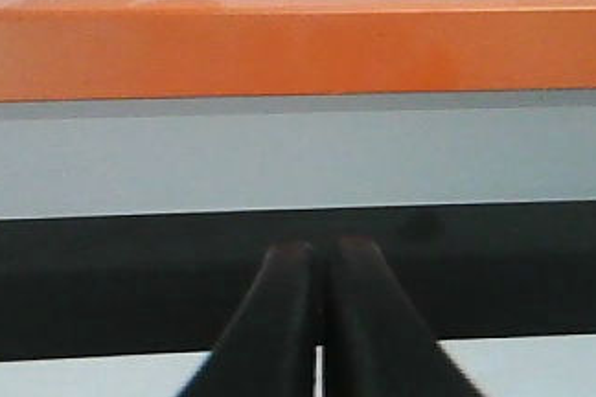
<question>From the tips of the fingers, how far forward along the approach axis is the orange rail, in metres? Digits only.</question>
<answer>0.098</answer>
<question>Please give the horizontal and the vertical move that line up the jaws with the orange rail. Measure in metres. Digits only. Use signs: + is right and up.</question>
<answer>(0.007, 0.002)</answer>
